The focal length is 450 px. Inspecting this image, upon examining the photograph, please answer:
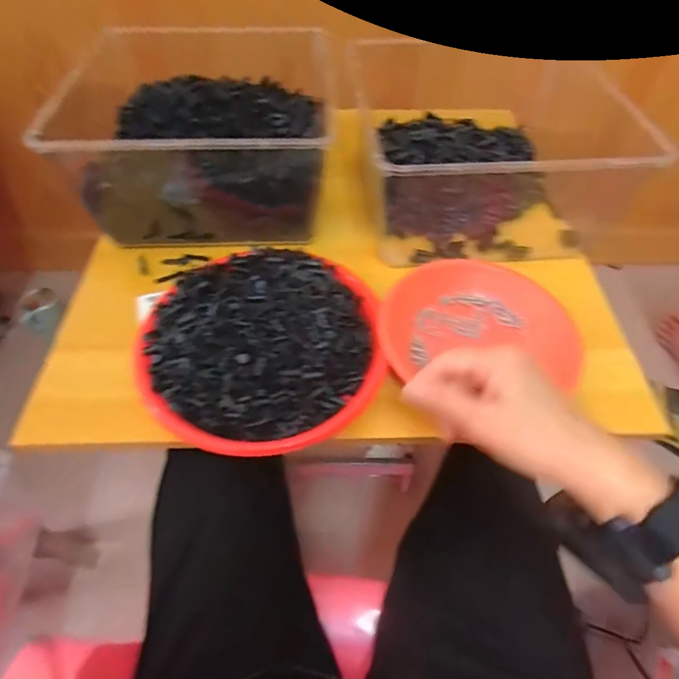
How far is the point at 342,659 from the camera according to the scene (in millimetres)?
460

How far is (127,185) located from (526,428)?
0.497 meters

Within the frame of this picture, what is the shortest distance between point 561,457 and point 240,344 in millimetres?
284

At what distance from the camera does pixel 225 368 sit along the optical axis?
0.405 metres

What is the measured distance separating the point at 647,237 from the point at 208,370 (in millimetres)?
1293

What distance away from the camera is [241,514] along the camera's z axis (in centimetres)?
39.8

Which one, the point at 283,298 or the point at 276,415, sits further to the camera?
the point at 283,298

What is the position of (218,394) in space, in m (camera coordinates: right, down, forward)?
(-0.105, 0.047, 0.390)

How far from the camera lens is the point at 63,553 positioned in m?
0.767

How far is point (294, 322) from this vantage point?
439mm

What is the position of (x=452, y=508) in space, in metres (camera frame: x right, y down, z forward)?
(0.125, 0.187, 0.495)

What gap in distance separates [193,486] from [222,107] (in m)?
0.505

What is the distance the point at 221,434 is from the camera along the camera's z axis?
15.10 inches

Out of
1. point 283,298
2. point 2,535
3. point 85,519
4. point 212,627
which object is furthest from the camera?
point 85,519

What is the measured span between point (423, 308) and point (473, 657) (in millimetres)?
347

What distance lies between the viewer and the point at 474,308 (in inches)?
19.43

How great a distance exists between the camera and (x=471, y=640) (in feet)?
1.451

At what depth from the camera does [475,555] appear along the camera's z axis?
1.550ft

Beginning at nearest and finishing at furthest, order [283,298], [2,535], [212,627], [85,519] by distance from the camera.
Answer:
1. [212,627]
2. [283,298]
3. [2,535]
4. [85,519]

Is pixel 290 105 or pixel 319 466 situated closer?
pixel 290 105

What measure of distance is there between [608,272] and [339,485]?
0.941 meters

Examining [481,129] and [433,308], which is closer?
[433,308]

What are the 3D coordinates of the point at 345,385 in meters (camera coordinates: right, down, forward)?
(0.006, 0.043, 0.421)
